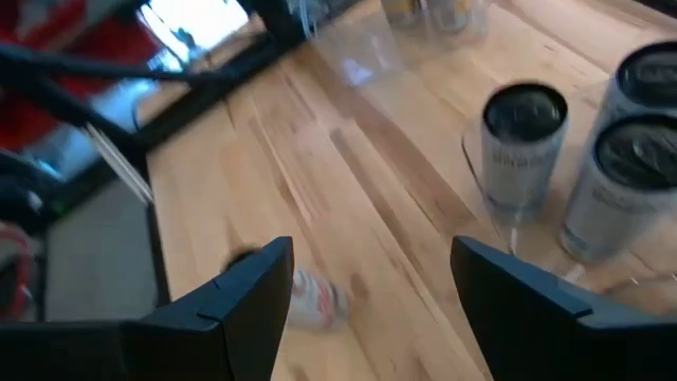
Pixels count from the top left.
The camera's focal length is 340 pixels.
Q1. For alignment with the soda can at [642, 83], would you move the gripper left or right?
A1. The soda can at [642, 83]? right.

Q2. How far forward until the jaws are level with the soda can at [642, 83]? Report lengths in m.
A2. Approx. 0.134 m.

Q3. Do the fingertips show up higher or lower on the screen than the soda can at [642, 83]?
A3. In the image, the fingertips appear lower than the soda can at [642, 83].

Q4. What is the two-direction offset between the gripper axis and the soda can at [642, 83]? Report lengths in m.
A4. The gripper should go 0.180 m to the right and 0.044 m up.

